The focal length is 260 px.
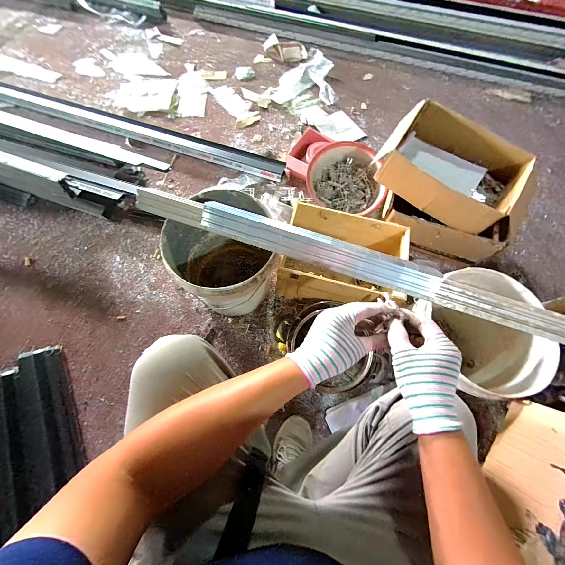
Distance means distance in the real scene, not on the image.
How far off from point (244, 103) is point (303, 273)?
44.83 inches

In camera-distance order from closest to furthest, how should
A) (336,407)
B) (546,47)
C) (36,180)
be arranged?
(336,407)
(36,180)
(546,47)

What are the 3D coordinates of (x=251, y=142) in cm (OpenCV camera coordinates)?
(-15.1, -68.1, 125.7)

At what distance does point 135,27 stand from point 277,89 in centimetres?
107.1

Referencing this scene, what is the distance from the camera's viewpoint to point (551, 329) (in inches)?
21.99

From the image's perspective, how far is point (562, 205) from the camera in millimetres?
1174

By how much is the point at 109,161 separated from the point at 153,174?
19.5cm

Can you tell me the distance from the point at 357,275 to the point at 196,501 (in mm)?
500

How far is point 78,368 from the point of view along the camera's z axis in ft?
2.70

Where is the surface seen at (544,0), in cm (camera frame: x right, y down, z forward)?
(158.1, -169.9, 155.7)

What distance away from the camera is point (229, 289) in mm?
617

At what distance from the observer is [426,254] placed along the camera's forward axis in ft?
3.32

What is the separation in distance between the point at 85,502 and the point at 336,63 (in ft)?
6.44

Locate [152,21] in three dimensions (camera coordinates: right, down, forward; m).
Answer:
(-0.823, -1.658, 1.642)

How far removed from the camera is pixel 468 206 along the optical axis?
77.3 cm

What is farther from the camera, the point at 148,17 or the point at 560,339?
the point at 148,17

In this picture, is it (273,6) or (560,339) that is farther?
(273,6)

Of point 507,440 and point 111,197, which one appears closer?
point 507,440

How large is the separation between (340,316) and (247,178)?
989mm

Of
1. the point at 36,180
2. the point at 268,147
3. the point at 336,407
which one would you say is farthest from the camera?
the point at 268,147

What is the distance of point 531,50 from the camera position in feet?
5.42

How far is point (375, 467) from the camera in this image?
420mm

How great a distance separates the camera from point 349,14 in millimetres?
1766
